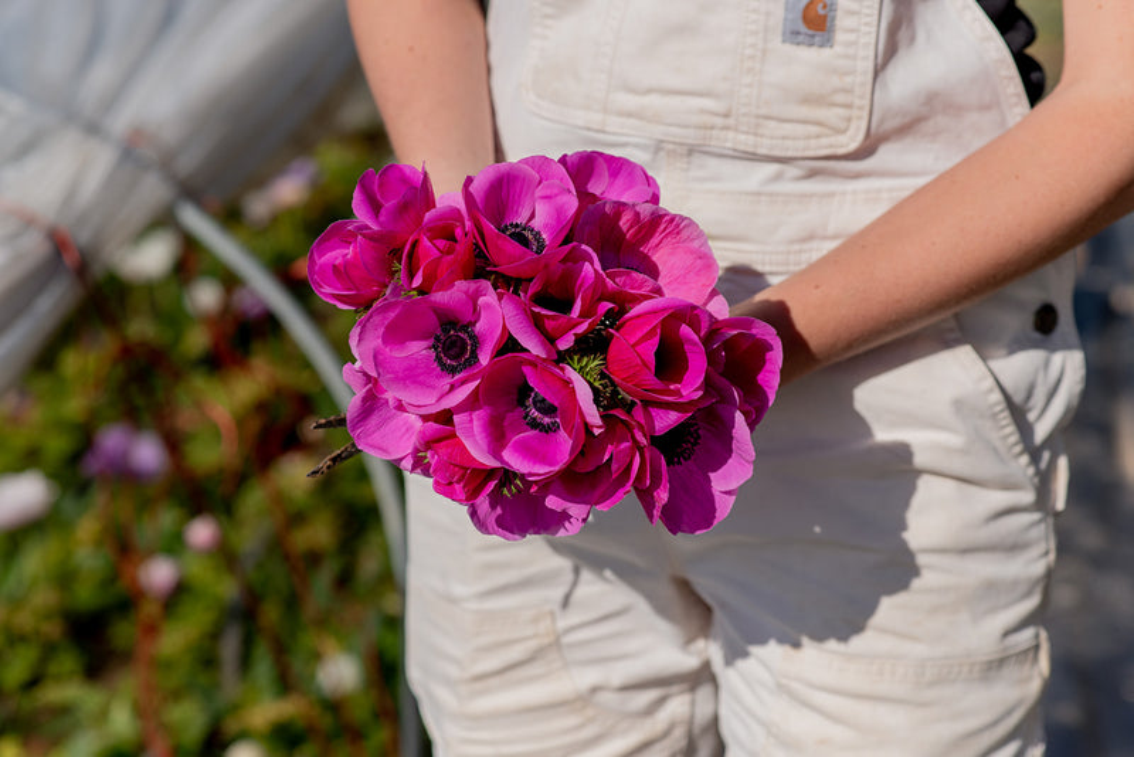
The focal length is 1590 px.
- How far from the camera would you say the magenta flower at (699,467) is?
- approximately 91.4 centimetres
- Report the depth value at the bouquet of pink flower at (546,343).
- approximately 85.4 centimetres
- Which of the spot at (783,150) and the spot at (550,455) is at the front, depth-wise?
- the spot at (550,455)
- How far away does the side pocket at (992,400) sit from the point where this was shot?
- approximately 100.2 centimetres
